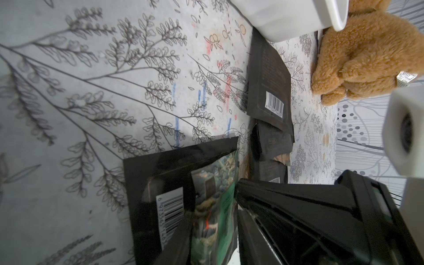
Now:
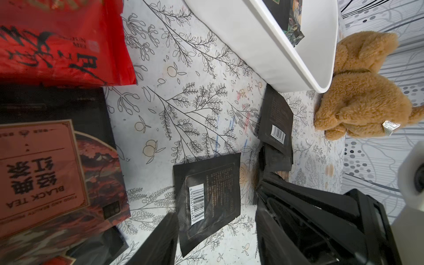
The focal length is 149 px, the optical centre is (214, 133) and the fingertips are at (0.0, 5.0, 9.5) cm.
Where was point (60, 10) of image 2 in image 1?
out of view
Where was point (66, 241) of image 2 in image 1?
out of view
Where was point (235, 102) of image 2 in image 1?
[204, 57]
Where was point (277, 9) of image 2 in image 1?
out of view
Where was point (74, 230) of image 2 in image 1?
out of view
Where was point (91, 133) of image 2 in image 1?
out of view
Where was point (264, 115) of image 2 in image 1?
[252, 79]
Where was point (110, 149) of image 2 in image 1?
out of view
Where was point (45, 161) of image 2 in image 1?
out of view
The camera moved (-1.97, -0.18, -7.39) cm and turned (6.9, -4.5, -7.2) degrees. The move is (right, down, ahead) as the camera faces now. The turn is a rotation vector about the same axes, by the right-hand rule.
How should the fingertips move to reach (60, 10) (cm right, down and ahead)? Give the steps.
Same point in image 1: out of view, so can't triangulate
Estimated depth ≈ 7.7 cm
Right of the camera ≈ -7.9 cm
Down from the camera ≈ -5.9 cm
Offset = (right, down, depth) - fingertips = (-7.9, -5.9, 7.7) - (0.0, 5.0, 9.5) = (-7.9, -10.9, -1.8) cm
Between the fingers? no
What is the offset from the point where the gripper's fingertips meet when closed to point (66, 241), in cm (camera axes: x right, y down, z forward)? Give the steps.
Same point in image 1: out of view, so can't triangulate
Estimated depth ≈ 8.3 cm
Right of the camera ≈ -8.3 cm
Down from the camera ≈ 5.7 cm
Offset = (right, down, depth) - fingertips = (-8.3, 5.7, 8.3) - (0.0, 5.0, 9.5) = (-8.3, 0.7, -1.2) cm
Between the fingers? no
